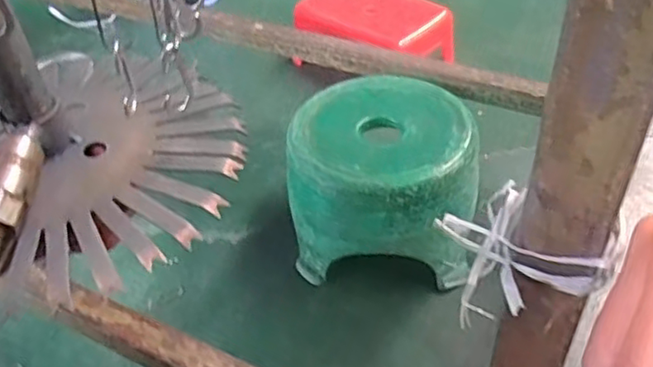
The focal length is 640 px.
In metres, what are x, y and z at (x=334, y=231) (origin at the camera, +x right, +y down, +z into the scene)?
(0.009, 0.053, 0.699)

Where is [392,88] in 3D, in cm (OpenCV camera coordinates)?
(7.9, -11.5, 76.9)

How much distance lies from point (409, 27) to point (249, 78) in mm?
278

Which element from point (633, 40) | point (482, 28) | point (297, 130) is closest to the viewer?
point (633, 40)

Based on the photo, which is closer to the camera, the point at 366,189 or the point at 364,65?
the point at 366,189

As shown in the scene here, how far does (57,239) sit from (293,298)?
0.461m

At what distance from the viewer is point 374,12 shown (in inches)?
40.50

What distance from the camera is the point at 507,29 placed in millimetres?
1159

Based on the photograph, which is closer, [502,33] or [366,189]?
[366,189]

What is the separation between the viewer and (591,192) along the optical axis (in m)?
0.207

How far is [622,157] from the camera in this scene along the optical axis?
0.634 feet

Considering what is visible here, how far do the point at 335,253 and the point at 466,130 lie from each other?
0.654 feet

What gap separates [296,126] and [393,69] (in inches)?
6.52

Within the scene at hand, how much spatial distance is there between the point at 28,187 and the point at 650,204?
0.766 m

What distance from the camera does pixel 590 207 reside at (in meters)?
0.212

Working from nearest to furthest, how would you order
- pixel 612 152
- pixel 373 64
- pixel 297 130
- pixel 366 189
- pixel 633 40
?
pixel 633 40
pixel 612 152
pixel 366 189
pixel 297 130
pixel 373 64

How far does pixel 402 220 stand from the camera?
666mm

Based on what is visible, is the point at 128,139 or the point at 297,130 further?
the point at 297,130

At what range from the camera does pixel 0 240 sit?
28.5 cm

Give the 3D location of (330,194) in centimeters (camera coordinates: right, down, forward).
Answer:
(0.4, 1.2, 66.8)

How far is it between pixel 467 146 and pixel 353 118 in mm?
134

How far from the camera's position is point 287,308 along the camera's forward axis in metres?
0.744

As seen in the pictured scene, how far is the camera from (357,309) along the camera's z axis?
2.414ft
